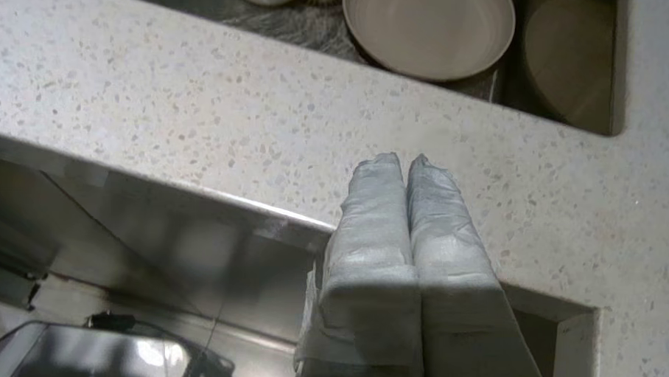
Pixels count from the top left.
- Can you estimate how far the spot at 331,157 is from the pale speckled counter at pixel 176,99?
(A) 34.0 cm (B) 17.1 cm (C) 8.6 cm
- (C)
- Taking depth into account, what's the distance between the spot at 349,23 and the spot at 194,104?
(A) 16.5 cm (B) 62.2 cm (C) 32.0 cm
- (C)
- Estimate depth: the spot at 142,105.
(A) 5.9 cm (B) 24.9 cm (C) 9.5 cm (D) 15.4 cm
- (B)
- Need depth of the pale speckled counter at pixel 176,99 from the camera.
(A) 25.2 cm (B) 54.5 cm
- (A)
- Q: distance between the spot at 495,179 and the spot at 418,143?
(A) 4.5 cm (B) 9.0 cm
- (A)
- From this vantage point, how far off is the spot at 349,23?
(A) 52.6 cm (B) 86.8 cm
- (A)
